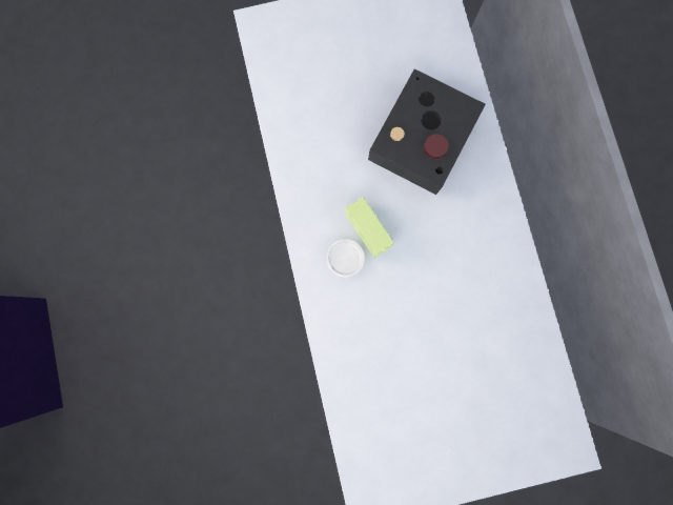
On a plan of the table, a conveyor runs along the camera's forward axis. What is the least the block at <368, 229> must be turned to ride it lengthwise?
approximately 29 degrees
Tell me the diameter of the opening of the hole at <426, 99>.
approximately 0.04 m
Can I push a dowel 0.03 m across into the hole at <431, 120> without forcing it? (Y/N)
Y
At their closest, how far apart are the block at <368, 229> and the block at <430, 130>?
approximately 0.10 m
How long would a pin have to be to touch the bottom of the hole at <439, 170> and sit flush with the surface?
approximately 0.03 m
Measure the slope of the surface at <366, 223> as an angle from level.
approximately 0 degrees
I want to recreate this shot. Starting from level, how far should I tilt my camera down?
approximately 82 degrees
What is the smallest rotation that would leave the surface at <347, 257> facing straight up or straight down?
approximately 0 degrees
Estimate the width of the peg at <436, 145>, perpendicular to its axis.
approximately 0.05 m
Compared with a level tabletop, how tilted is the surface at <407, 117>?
approximately 0 degrees
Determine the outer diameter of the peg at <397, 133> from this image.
approximately 0.03 m
